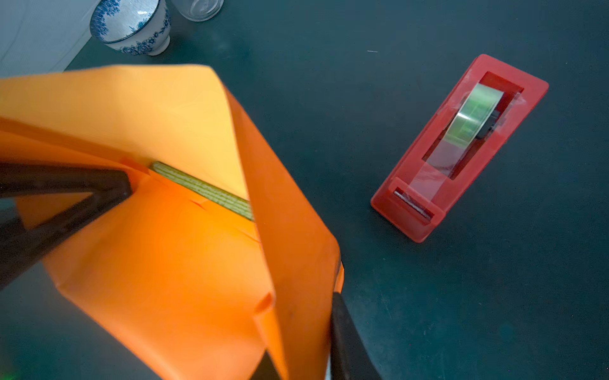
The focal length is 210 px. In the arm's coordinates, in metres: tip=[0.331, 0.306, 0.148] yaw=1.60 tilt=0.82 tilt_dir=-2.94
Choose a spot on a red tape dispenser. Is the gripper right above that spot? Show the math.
Red tape dispenser: pixel (461, 144)
Going straight down, the gripper lands at: (311, 305)
Error right in the picture ≈ 0.109 m
Error up in the picture ≈ 0.101 m
Picture right, in the arm's axes = (cos(yaw), sin(yaw)) = (cos(1.60), sin(1.60)) = (-0.029, 1.000)
Picture up, in the arm's axes = (-sin(yaw), cos(yaw)) = (-1.000, -0.029)
Move = error right × picture right + error up × picture up = 0.109 × (-0.029, 1.000) + 0.101 × (-1.000, -0.029) = (-0.104, 0.106) m
New position = tip + move = (0.331, 0.306) + (-0.104, 0.106) = (0.227, 0.412) m
Distance to move = √((-0.104)² + 0.106²) = 0.148 m
Lined up (within 0.02 m)? 0.148 ≥ 0.02, so no
